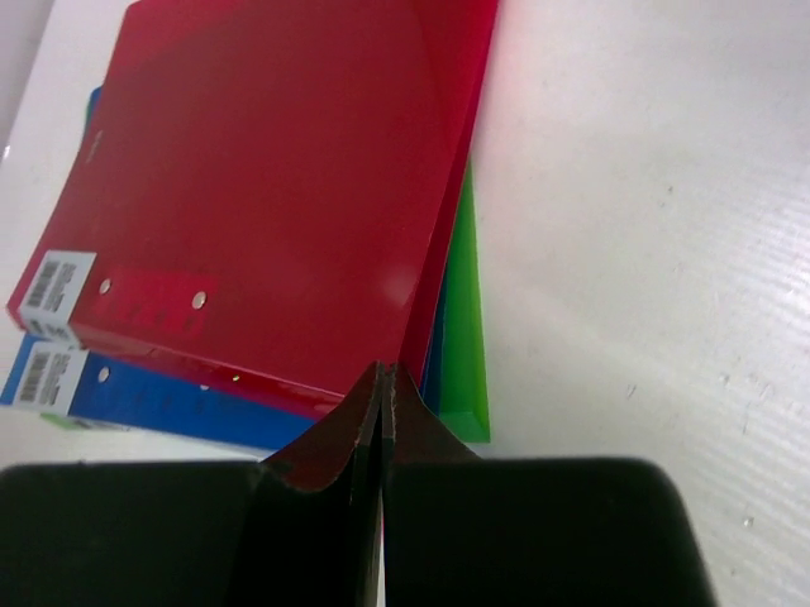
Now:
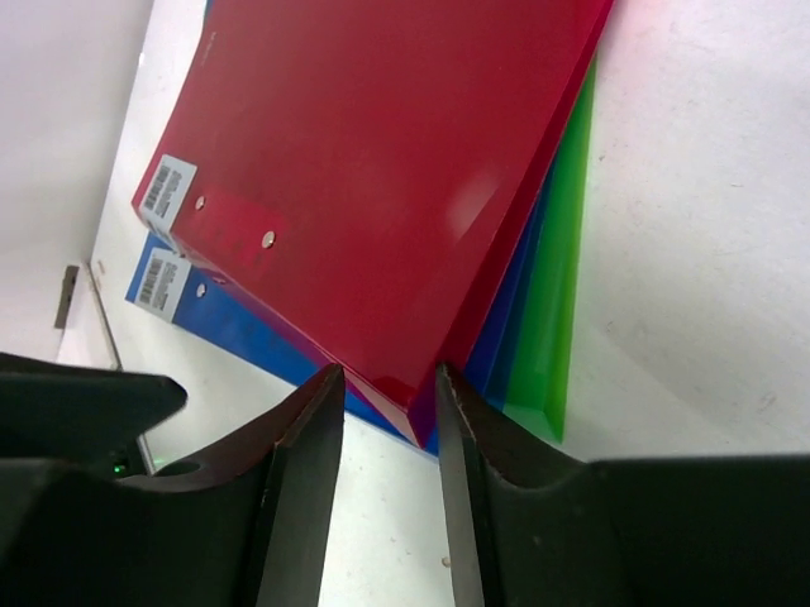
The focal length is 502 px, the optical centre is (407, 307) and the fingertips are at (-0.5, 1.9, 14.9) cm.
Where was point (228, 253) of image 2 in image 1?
[150, 324]
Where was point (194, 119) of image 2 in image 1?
[84, 211]
